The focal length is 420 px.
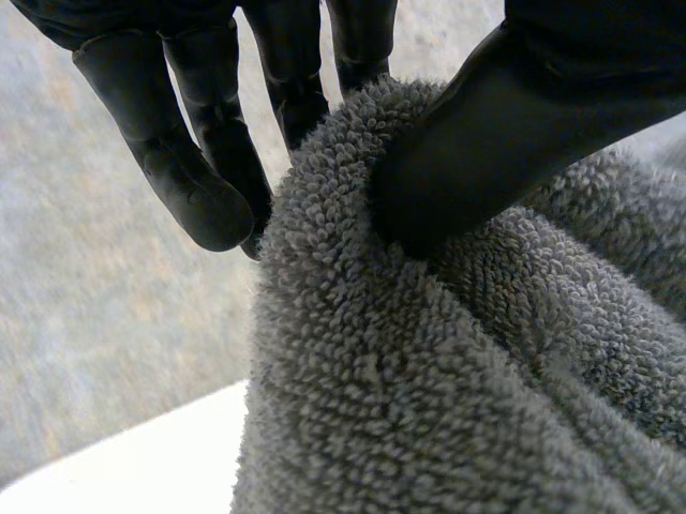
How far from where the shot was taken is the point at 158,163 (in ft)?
0.39

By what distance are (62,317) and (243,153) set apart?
527 mm

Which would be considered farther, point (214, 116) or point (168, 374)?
point (168, 374)

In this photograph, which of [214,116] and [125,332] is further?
[125,332]

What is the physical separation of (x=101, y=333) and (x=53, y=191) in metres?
0.19

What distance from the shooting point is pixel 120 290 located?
1.826 ft

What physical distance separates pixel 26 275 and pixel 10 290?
0.084 feet

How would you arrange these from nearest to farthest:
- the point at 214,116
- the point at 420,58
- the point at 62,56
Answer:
the point at 214,116 → the point at 62,56 → the point at 420,58

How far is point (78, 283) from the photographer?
54.2 cm

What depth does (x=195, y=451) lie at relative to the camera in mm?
451

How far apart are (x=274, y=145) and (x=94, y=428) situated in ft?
1.51

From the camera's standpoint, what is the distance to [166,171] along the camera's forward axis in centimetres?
11.7

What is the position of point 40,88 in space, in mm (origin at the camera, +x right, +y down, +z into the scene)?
(-374, -212, 513)

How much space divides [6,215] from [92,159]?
0.398 feet

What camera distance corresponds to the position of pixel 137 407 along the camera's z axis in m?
0.57

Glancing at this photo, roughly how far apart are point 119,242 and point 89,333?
126mm

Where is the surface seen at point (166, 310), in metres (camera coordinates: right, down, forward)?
(-0.243, 0.068, 0.576)

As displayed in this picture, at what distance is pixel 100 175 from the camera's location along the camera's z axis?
53.9cm

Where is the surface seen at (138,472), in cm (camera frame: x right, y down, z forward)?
(-21.9, 22.7, 44.6)

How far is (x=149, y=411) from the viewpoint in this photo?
578 mm

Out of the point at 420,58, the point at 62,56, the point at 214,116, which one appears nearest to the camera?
the point at 214,116

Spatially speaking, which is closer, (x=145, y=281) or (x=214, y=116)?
(x=214, y=116)

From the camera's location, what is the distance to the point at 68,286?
0.54 metres
